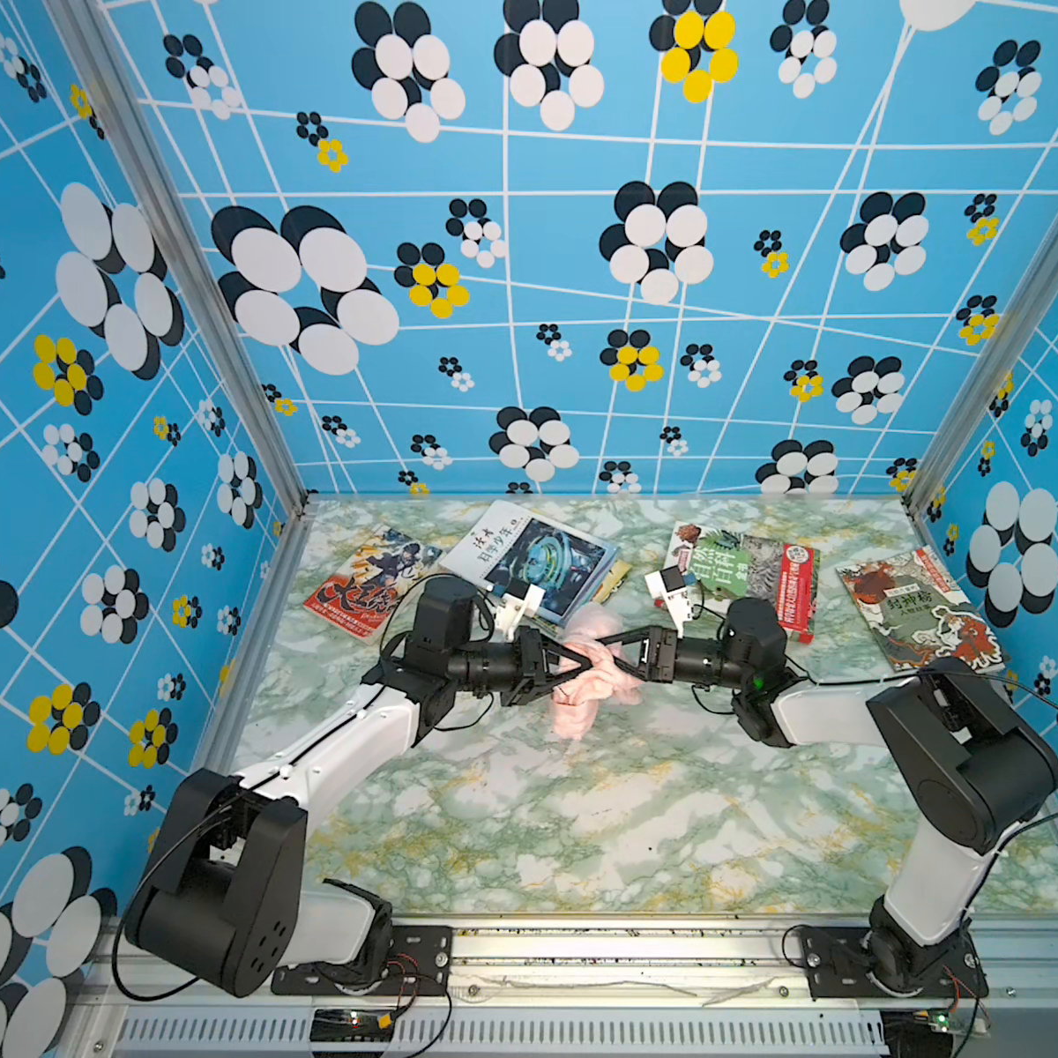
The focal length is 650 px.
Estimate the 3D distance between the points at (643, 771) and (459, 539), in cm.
50.9
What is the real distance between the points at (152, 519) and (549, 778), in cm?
63.1
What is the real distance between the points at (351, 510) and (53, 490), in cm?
52.8
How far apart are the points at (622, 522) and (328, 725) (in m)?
0.74
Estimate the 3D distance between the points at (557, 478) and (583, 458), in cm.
6.9
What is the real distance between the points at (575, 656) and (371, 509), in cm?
60.8
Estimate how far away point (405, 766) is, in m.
0.90
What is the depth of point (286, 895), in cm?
44.8
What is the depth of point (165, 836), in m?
0.44
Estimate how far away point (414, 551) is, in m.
1.12
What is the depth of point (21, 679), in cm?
64.8
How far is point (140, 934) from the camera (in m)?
0.43
